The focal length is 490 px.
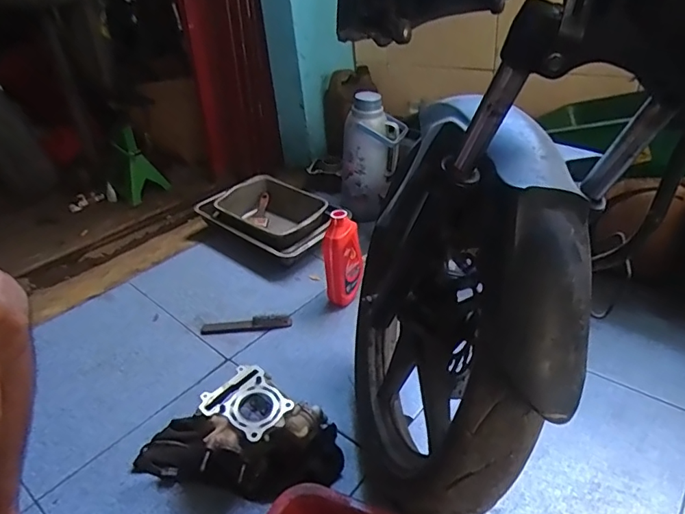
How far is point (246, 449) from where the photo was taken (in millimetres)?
752

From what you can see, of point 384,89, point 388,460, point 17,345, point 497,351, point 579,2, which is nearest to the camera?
point 579,2

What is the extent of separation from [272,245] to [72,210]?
0.934 metres

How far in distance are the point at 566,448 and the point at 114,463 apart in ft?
2.575

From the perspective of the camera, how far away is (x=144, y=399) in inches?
38.24

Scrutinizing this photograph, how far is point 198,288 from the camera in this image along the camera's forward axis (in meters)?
1.290

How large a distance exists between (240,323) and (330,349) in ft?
0.808

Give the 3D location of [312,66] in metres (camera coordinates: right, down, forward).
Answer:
(-0.104, -0.666, 1.715)

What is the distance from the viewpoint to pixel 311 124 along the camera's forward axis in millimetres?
1768

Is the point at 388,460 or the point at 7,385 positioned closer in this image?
the point at 7,385

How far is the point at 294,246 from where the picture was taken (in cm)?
134.1

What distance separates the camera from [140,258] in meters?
1.411

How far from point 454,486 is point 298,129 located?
1500 mm

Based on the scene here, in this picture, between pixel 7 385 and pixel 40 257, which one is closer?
pixel 7 385

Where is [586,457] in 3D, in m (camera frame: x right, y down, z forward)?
(0.399, 0.329, 0.803)

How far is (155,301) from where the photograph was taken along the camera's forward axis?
1.233 metres

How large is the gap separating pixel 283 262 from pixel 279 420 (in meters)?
0.586

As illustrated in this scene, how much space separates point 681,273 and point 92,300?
137.2cm

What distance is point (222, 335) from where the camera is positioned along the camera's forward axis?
113.1cm

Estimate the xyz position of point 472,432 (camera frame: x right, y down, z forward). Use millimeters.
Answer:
(125, 169, 470)

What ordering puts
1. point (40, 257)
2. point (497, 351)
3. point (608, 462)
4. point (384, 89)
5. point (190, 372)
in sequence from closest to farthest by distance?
point (497, 351)
point (608, 462)
point (190, 372)
point (40, 257)
point (384, 89)

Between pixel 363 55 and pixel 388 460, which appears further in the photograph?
pixel 363 55

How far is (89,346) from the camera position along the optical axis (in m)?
1.073
